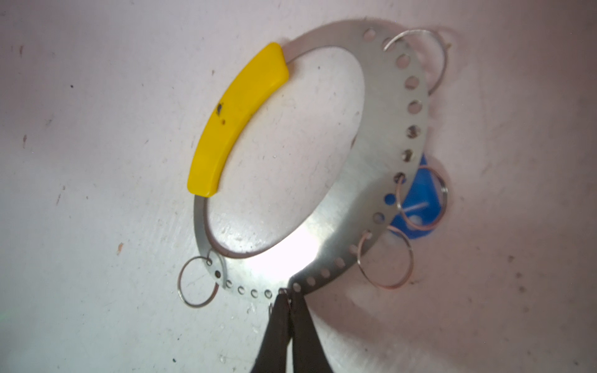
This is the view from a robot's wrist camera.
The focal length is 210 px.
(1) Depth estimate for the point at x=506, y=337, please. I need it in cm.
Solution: Looks like 8.1 centimetres.
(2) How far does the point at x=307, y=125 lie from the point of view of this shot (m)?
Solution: I'd estimate 0.098 metres.
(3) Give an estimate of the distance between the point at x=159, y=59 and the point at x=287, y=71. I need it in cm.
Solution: My estimate is 8.1 centimetres.
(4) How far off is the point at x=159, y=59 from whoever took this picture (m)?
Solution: Roughly 0.121 metres.
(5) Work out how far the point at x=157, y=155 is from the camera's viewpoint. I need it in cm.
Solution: It's roughly 12.6 centimetres from the lens.
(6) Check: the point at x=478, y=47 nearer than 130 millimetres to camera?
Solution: Yes
